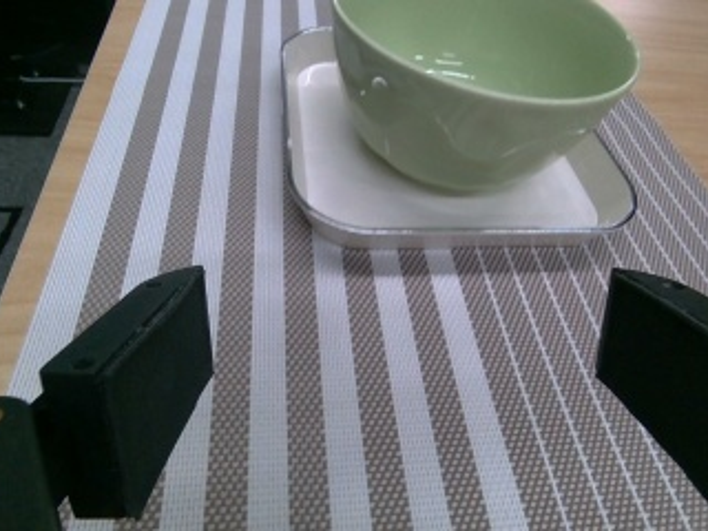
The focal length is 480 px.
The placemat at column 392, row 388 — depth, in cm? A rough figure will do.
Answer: Somewhere near 16 cm.
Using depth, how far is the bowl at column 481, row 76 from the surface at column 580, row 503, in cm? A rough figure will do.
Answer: Best guess: 20 cm.
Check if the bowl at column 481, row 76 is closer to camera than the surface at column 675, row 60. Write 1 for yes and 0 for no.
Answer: 1
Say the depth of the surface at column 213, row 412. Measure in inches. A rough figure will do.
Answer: It's 6 in away.
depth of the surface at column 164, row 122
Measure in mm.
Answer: Looks like 225 mm.
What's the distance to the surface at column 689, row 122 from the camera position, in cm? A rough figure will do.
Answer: Approximately 29 cm.
